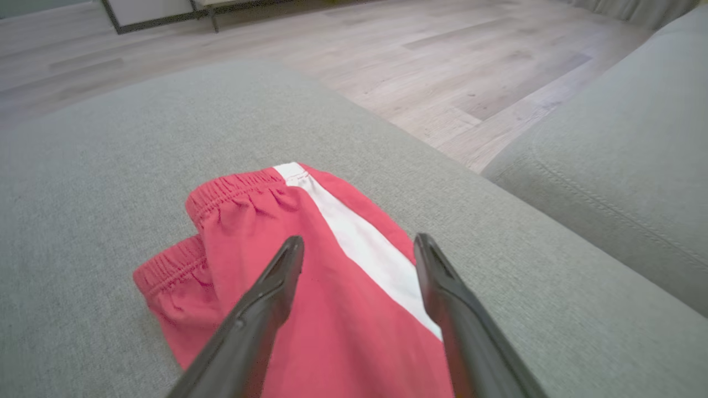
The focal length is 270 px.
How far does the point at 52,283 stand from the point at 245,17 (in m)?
2.12

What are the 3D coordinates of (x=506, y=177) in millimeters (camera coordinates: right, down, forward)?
(213, -62, 382)

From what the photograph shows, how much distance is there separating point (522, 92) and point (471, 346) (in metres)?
1.47

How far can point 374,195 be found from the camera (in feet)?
0.75

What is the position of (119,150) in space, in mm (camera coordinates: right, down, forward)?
(-233, -71, 263)

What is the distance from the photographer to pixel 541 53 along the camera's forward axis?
1505mm

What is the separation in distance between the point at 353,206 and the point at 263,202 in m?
0.05

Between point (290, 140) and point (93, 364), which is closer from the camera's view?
point (93, 364)

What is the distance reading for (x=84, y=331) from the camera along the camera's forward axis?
0.15m

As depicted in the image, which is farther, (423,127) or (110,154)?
(423,127)

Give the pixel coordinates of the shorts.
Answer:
[332, 287]

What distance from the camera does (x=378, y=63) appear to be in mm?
1325

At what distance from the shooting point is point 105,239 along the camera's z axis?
19.4cm

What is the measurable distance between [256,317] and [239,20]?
2.17m

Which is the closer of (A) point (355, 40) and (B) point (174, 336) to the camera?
(B) point (174, 336)

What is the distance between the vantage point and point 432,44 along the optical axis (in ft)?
4.97

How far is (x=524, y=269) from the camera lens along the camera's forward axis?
19.3cm

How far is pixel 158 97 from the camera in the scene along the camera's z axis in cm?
34.4
